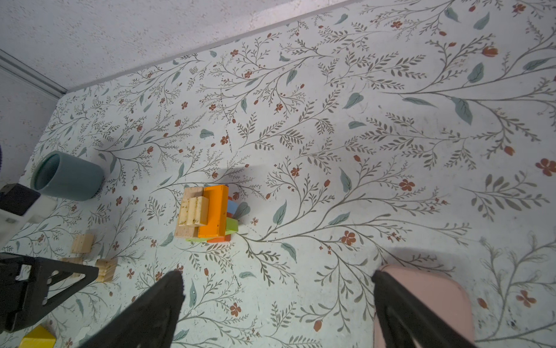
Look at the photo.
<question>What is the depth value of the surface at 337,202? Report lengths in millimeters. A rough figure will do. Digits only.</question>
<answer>254</answer>
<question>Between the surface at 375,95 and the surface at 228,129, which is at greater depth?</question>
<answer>surface at 228,129</answer>
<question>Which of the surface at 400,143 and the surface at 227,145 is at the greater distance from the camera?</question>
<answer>surface at 227,145</answer>
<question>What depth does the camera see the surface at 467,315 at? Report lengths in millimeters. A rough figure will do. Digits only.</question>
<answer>164</answer>
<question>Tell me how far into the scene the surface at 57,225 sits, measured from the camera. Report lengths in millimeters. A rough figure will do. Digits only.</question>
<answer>417</answer>
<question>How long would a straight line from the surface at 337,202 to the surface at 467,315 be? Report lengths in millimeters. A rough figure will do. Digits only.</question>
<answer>141</answer>
